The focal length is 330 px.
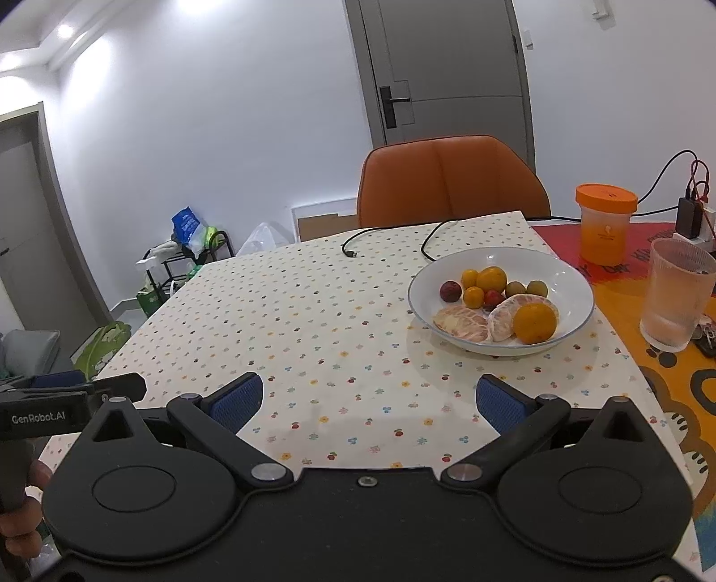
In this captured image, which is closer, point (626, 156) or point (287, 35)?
point (626, 156)

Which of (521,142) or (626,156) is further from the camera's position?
(521,142)

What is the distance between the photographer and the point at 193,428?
2.69 inches

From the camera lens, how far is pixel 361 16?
127.1 cm

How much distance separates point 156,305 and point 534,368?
7.759 feet

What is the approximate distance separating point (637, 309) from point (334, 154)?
1.668 meters

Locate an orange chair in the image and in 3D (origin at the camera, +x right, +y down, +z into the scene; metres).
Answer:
(452, 179), at (0.204, -0.282, 0.758)

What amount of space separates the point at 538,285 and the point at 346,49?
166.9 centimetres

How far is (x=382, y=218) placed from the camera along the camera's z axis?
69.6 centimetres

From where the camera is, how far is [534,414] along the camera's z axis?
78 millimetres

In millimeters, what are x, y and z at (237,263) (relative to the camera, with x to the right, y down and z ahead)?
(-273, -69, 661)

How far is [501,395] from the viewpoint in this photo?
10.9cm

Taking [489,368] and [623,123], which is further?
[623,123]

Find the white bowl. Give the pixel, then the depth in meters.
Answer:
(568,278), 0.340 meters

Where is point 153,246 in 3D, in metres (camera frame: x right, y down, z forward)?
(-1.554, -0.359, 2.044)

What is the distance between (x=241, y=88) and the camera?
4.957 feet

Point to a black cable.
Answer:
(349, 254)

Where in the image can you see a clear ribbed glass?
[678, 293]

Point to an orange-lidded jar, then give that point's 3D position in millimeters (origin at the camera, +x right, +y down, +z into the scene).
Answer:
(605, 224), at (334, -101, 376)

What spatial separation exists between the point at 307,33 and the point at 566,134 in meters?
1.381

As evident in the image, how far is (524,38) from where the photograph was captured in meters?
1.181

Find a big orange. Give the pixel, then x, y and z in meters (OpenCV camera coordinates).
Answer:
(535,323), at (0.153, 0.024, 0.279)

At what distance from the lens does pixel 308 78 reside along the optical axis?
4.860ft
